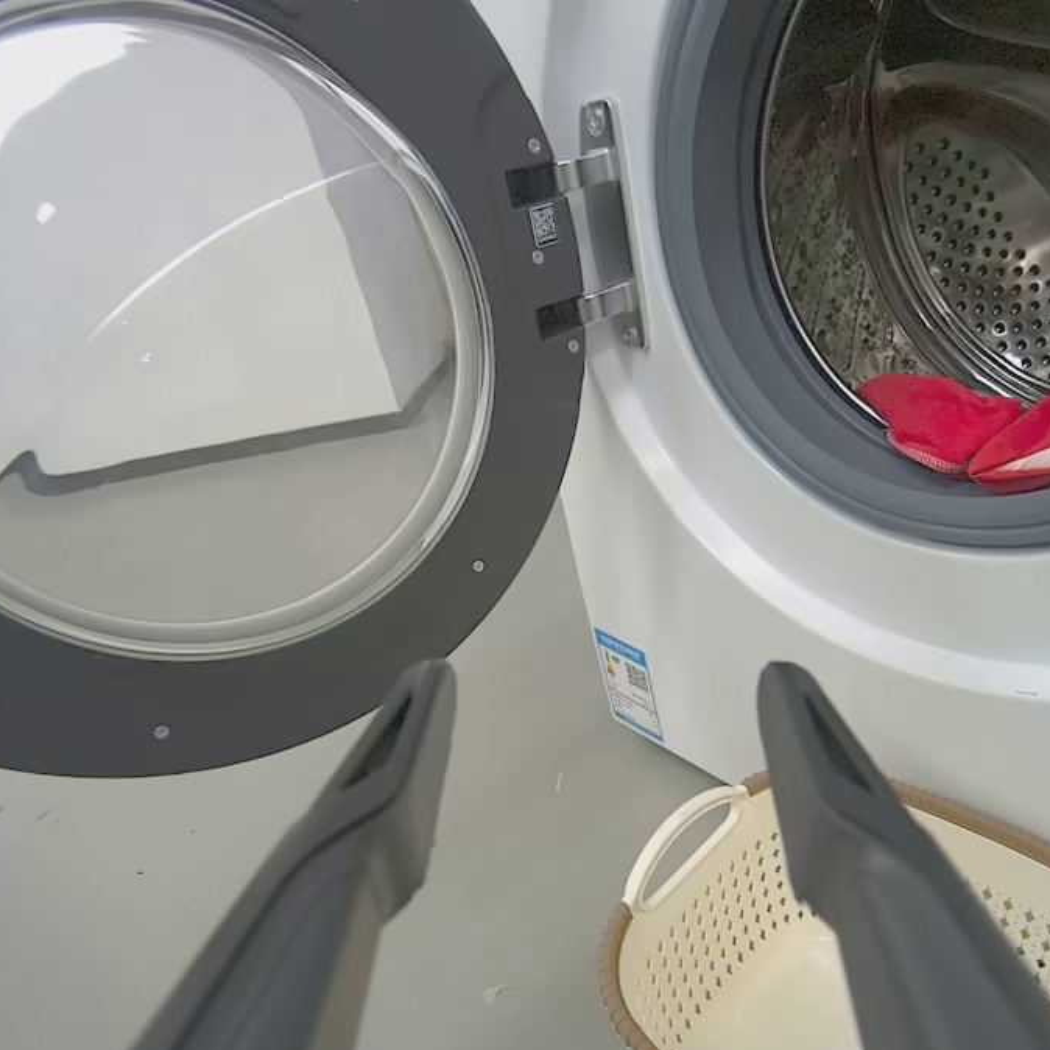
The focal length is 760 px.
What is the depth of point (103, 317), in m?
0.357
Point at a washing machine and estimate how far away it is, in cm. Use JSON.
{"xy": [142, 313], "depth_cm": 36.5}
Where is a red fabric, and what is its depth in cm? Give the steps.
Position in the image: (938, 415)
Edges: (920, 462), (947, 379)
Span in pixels = √((947 − 920)² + (462 − 379)²) = 87 px
Actual span ≈ 5.1 cm
Distance from the camera = focal length × actual span ÷ span in pixels = 760 × 5.1 ÷ 87 = 44.6 cm
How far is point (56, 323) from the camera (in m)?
0.347
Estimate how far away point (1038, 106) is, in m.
0.551
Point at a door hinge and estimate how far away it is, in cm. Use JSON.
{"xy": [586, 176], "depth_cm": 44.2}
